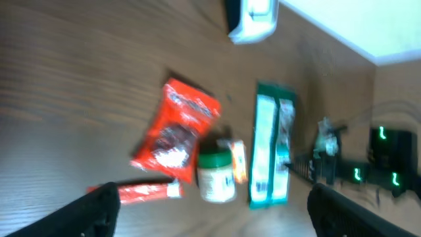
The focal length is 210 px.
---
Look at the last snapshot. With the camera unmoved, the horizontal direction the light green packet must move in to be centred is left.
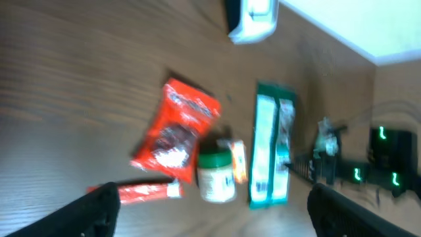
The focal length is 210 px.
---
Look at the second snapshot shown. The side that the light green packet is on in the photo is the right.
